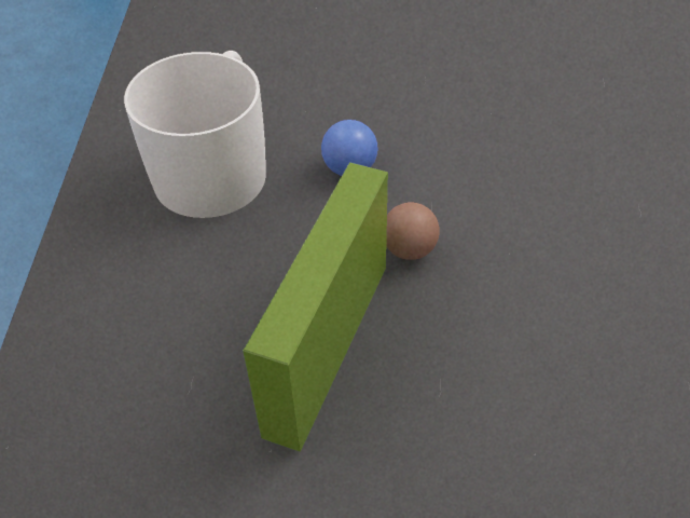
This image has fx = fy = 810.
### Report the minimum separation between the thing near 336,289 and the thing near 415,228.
0.5 centimetres

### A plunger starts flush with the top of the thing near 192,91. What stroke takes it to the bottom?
7.8 centimetres

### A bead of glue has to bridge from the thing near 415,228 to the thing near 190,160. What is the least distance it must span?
10.5 centimetres

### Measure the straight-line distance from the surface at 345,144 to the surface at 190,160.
11.4 centimetres

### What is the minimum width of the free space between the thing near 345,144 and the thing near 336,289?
7.1 centimetres

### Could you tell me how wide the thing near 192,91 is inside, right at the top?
8.9 centimetres

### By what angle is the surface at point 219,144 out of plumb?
1°

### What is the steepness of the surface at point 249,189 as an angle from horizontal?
86°

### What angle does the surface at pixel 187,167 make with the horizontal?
88°

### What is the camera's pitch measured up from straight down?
41°

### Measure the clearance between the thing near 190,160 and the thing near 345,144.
4.2 centimetres

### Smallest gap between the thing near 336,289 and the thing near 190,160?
9.2 centimetres

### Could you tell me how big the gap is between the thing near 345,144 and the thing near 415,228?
5.3 centimetres

